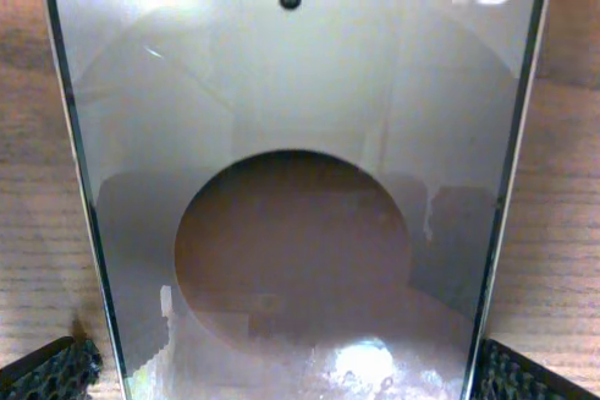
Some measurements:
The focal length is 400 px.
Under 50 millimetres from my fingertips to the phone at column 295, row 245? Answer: Yes.
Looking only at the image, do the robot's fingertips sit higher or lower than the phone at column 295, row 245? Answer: Lower.
